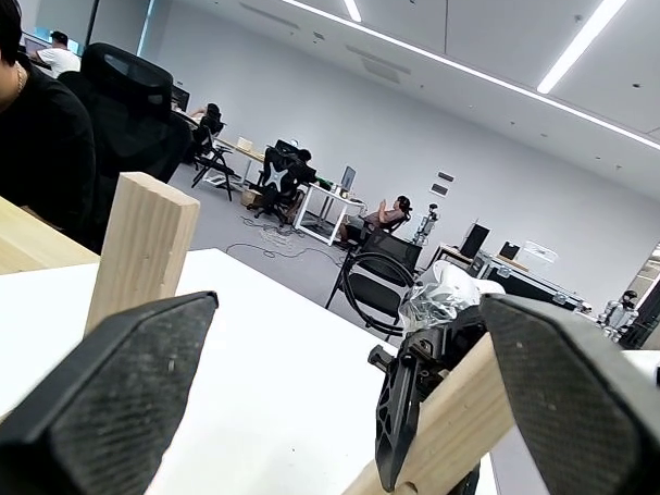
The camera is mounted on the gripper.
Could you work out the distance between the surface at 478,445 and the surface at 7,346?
The surface at 478,445 and the surface at 7,346 sit about 0.452 meters from each other.

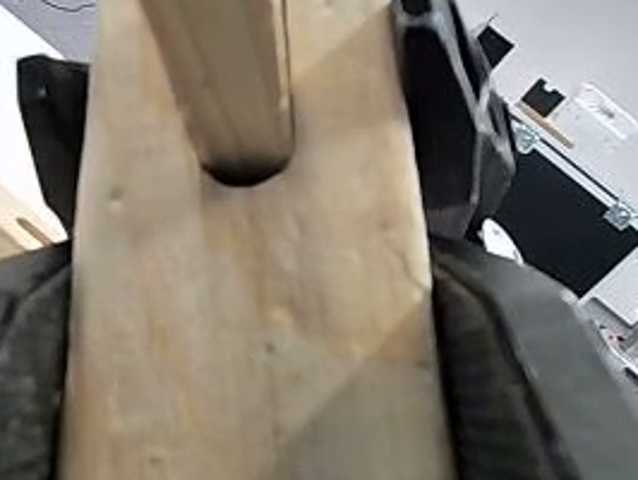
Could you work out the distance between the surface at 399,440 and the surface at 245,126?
The surface at 399,440 and the surface at 245,126 sit about 0.034 meters from each other.

